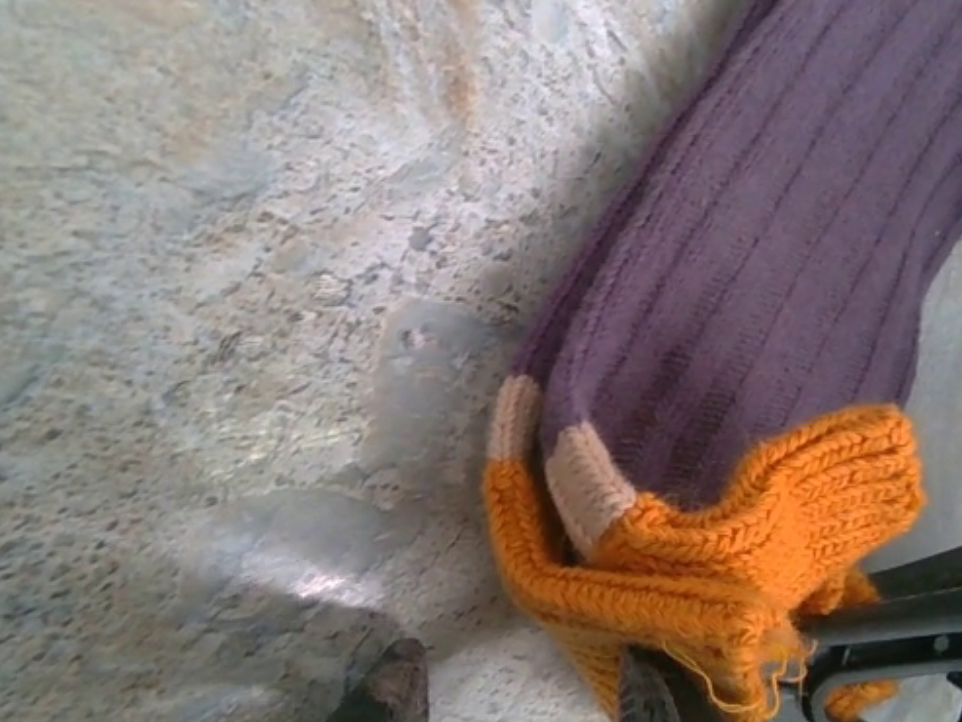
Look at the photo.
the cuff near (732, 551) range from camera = 84 mm
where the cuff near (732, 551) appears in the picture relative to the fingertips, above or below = Above
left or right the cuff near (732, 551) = Right
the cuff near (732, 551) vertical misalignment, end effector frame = 21 mm up
